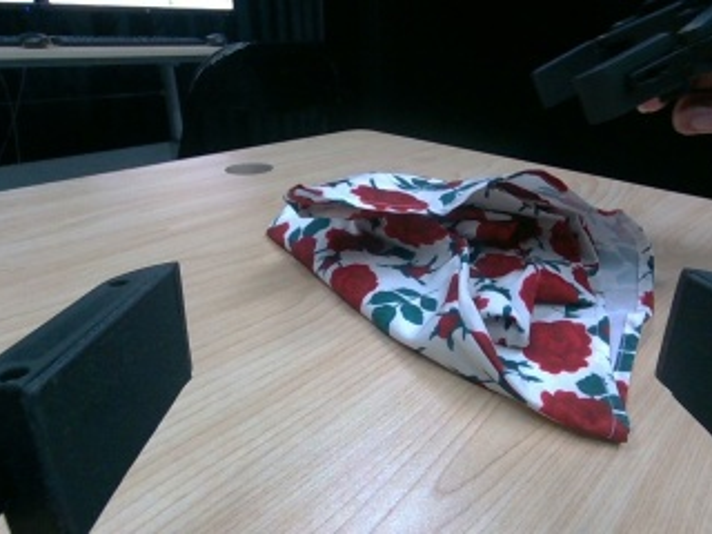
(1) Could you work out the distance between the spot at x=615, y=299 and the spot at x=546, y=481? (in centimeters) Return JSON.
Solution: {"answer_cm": 14.4}
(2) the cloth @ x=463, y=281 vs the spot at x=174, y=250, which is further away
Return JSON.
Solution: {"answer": "spot at x=174, y=250"}
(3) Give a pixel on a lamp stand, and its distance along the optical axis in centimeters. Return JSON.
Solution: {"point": null, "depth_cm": null}
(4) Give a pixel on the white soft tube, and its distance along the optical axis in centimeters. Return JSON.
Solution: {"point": null, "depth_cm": null}
